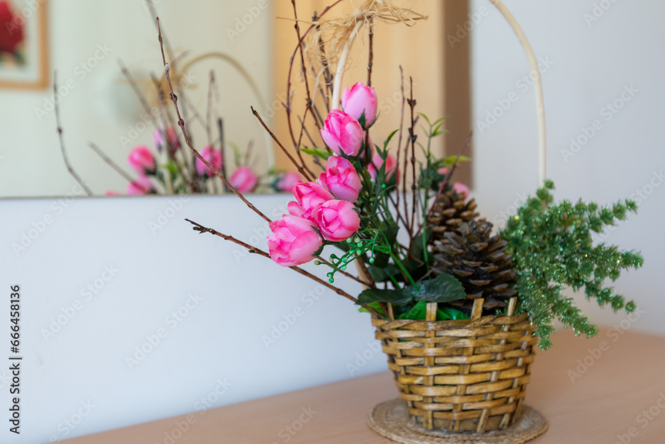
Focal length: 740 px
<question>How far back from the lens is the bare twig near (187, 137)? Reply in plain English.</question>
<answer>About 54.8cm.</answer>
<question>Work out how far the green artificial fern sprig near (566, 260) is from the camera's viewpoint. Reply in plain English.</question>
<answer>62.3cm or so.</answer>
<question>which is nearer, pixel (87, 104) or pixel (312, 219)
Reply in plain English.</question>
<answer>Pixel (312, 219) is the nearer one.</answer>
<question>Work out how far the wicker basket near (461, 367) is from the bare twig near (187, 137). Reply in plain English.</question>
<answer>Looks like 28.5cm.</answer>
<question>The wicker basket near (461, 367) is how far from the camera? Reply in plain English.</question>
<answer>60.9cm.</answer>
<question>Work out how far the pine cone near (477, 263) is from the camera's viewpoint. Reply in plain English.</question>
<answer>I'd estimate 60.8cm.</answer>
